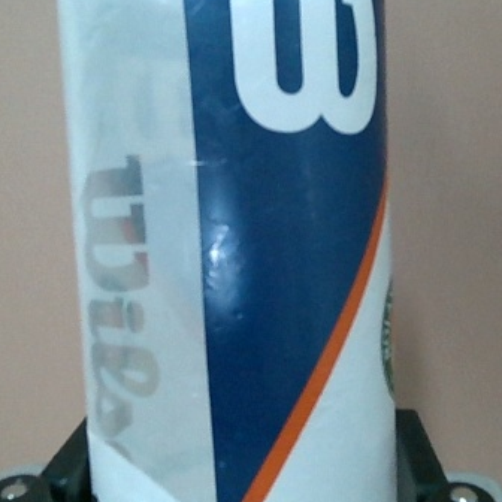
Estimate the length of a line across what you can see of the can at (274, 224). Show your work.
Actual size ~ 6.4 cm
Opposite edges: (75, 228), (387, 222)
Size in the image = sqrt((387 - 75)**2 + (228 - 222)**2) = 312 px
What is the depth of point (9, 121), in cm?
36.5
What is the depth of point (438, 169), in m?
0.348
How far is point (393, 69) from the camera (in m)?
0.366
